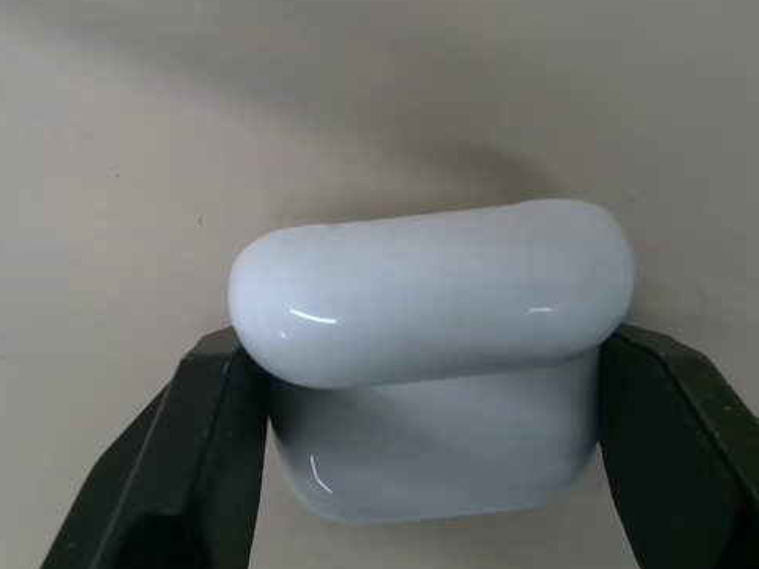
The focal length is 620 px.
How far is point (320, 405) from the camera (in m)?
0.09
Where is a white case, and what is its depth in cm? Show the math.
Position in the image: (433, 350)
Edge pixels: (270, 383), (599, 347)
Apparent span = sqrt((599 - 270)^2 + (383 - 347)^2) = 331 px
Physical span: about 4.5 cm
Depth = focal length * physical span / apparent span = 620 * 4.5 / 331 = 8.4 cm
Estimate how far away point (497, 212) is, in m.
0.08
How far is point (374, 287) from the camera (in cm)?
7.5
